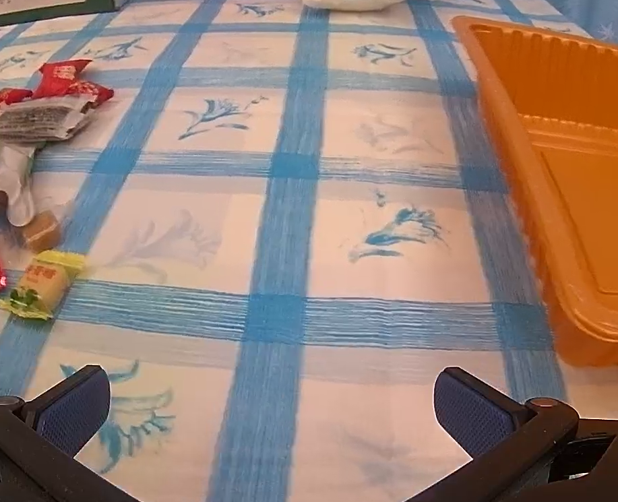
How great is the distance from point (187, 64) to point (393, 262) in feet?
0.851

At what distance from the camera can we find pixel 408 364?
0.688ft

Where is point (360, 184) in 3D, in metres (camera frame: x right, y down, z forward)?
(0.030, -0.039, 0.294)

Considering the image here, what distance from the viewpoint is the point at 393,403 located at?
0.646 ft

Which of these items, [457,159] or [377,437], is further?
[457,159]

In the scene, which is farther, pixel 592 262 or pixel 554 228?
pixel 592 262

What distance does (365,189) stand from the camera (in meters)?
0.291

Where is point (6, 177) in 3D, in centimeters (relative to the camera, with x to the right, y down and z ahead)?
(-17.7, -4.4, 25.7)

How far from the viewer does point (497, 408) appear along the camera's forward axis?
98 mm

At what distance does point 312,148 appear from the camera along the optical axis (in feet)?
1.045

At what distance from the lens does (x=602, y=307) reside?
0.486 feet

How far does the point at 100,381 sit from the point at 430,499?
87mm

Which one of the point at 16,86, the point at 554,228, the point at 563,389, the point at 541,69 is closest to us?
the point at 554,228

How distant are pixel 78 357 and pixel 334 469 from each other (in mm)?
122

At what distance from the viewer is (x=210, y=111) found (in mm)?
350

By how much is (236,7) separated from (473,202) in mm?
368

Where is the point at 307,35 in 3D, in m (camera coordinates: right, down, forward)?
(0.001, -0.202, 0.443)

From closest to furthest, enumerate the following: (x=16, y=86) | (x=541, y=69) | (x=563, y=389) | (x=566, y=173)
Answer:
1. (x=563, y=389)
2. (x=566, y=173)
3. (x=541, y=69)
4. (x=16, y=86)

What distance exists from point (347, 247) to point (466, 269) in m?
0.062

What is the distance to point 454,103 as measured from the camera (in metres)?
0.363

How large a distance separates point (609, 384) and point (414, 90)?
260mm

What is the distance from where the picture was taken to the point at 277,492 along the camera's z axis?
0.558 ft
